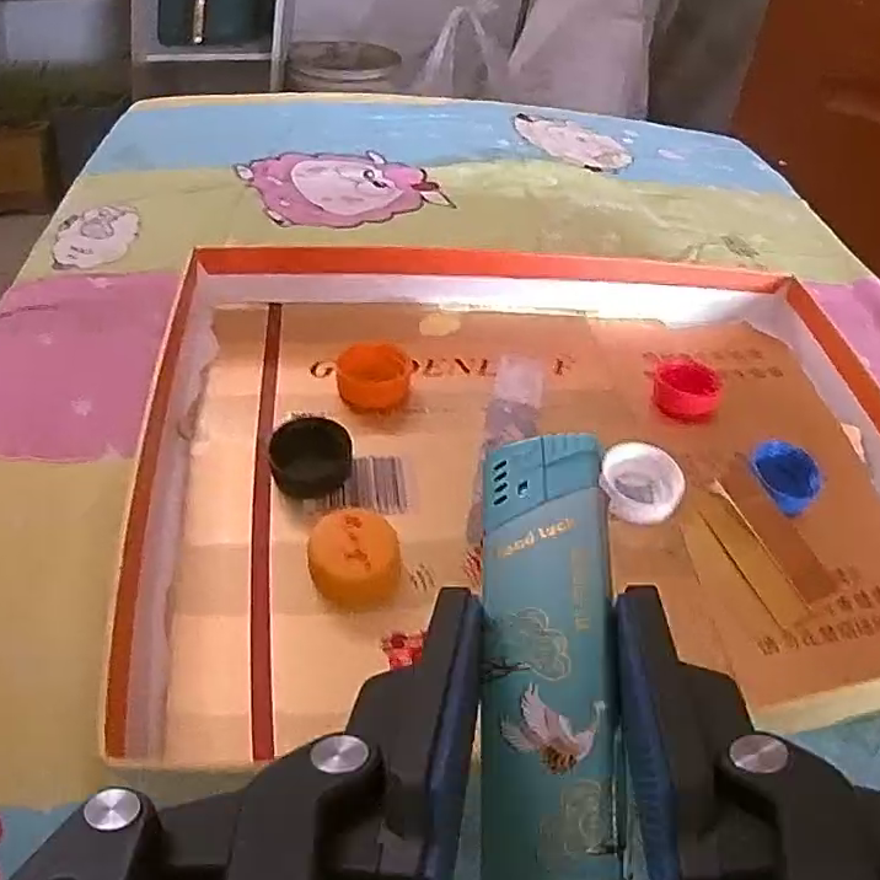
Can the hand, opened 0.056 meters, get around the orange cap at [350, 545]?
[A] No
[B] Yes
-> [B]
What's the distance between the red cap at [685, 384] and the orange cap at [350, 545]?
[A] 0.335 meters
[B] 1.343 meters
[C] 0.671 meters
[D] 0.168 meters
-> [D]
Which has the lower depth value, the black cap at [310, 456] or the red cap at [685, 384]?
[A] the red cap
[B] the black cap
-> [B]
Which one is farther, camera-wise: the white cap at [644, 484] or the orange cap at [350, 545]?
[A] the white cap
[B] the orange cap
-> [A]
